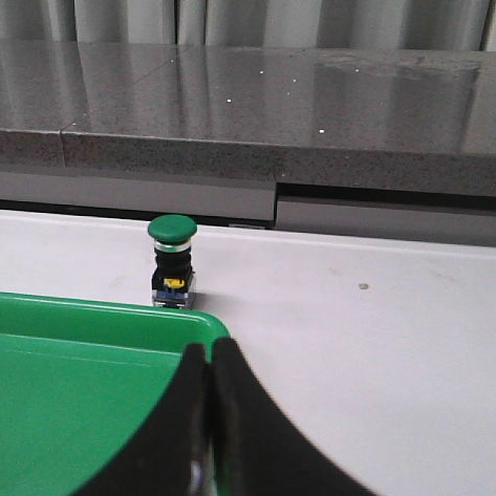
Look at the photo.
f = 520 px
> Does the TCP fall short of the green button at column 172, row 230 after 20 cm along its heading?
Yes
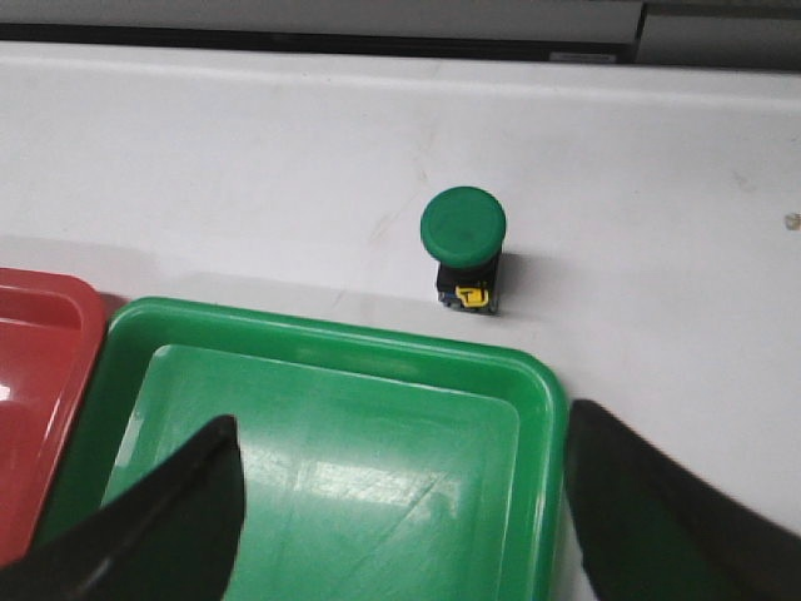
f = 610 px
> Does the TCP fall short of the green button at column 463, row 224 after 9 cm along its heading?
Yes
